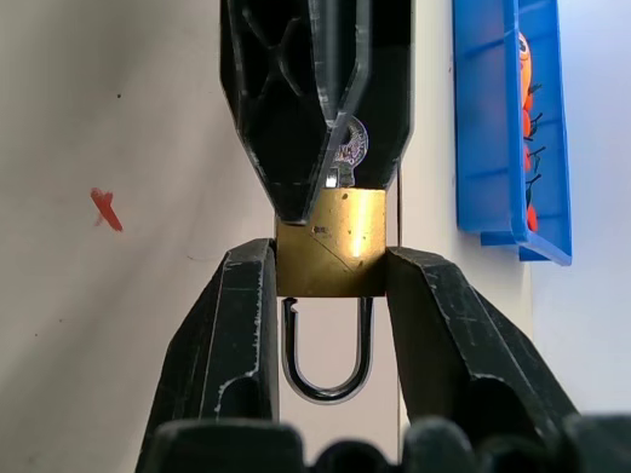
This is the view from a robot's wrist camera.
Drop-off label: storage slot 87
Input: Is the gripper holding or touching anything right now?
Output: Yes, it is gripping a brass padlock between its black jaws.
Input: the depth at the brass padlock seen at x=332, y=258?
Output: 10.4 centimeters
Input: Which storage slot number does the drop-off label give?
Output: The label gives storage slot 87.
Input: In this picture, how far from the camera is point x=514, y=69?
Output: 39.7 centimeters
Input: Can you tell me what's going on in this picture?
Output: Black gripper jaws surround a brass padlock with a key in it above a pale surface with a small red mark, while a blue bin holding red and orange items sits off to the right.
